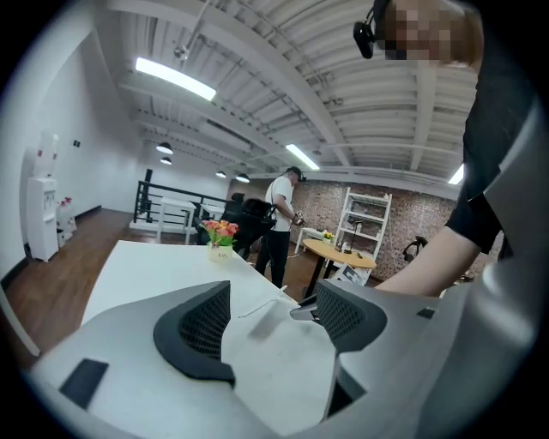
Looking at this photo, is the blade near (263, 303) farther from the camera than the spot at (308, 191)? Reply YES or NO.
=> NO
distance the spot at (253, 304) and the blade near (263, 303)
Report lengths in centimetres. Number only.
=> 3.7
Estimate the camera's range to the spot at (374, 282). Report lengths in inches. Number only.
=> 100.2
